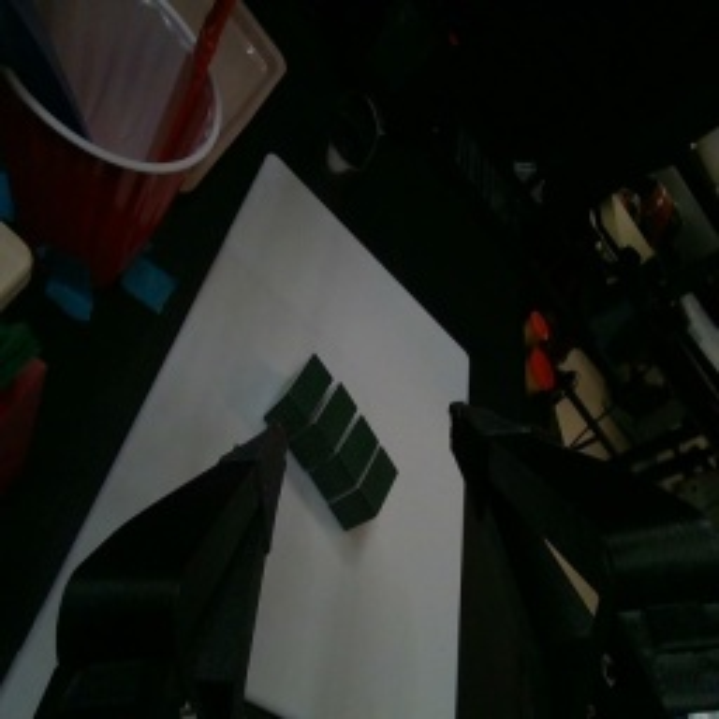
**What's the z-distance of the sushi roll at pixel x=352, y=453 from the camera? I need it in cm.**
31.0 cm

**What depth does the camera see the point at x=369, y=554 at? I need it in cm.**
34.0 cm

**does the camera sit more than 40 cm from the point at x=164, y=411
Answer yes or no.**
no

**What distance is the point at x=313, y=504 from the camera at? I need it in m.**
0.323 m

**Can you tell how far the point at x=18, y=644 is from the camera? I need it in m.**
0.202 m

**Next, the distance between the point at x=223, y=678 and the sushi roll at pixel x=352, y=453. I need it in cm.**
21.4 cm

